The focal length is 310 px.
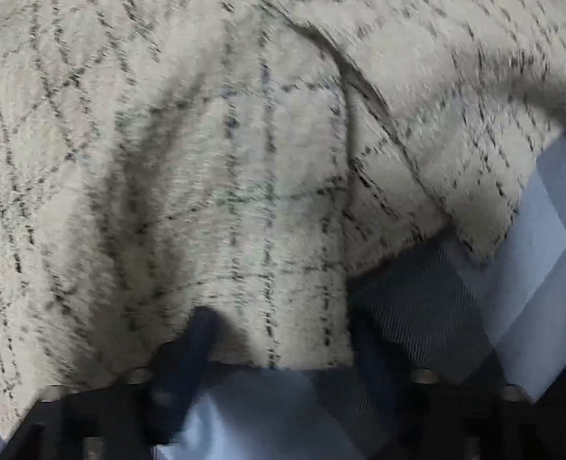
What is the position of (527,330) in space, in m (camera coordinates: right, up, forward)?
(0.112, -0.046, 0.106)

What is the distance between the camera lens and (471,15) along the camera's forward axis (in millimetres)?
103

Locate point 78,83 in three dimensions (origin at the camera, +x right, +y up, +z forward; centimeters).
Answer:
(-8.3, 5.9, 9.6)

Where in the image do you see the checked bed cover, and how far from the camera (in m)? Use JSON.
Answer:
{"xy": [277, 448], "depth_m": 0.095}

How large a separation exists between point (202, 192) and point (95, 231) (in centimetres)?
4.2

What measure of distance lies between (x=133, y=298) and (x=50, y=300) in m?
0.037

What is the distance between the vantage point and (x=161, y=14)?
0.098m

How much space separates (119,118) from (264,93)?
53 millimetres

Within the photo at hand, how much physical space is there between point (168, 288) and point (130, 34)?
10.2cm

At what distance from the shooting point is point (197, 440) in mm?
97

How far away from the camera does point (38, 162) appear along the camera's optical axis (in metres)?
0.095

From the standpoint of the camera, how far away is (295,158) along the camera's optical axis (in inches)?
3.91

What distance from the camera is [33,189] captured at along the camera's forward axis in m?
0.095

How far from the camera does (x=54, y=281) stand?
9.4 centimetres

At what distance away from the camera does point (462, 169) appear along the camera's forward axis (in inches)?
4.17
